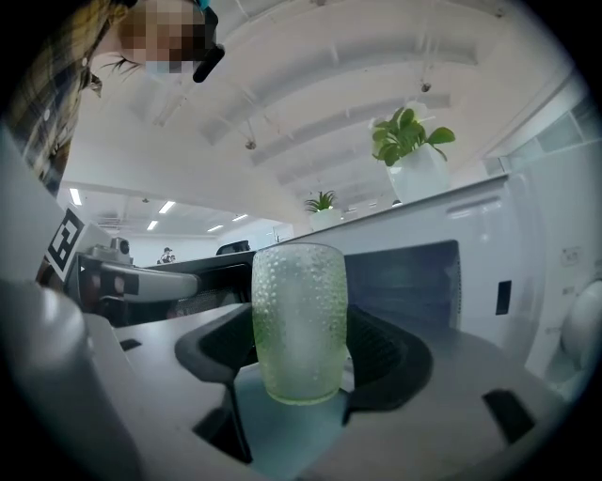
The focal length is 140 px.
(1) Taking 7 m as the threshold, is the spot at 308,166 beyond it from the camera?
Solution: no
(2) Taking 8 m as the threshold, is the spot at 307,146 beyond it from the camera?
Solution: no
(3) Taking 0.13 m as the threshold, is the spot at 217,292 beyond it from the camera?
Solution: yes
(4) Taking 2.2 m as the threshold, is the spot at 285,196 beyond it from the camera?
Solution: yes
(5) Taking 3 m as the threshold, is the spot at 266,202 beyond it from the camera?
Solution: yes
